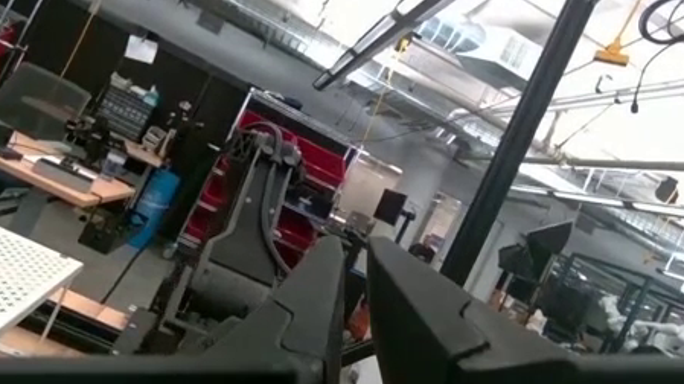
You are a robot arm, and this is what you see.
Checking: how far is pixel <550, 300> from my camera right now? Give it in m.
approximately 3.86 meters
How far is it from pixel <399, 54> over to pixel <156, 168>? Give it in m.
approximately 2.20 meters
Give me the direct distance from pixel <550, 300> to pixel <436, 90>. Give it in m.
approximately 1.92 meters
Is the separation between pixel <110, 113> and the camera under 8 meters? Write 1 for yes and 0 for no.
1
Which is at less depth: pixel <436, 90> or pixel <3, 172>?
pixel <3, 172>
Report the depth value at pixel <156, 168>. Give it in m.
approximately 3.55 meters
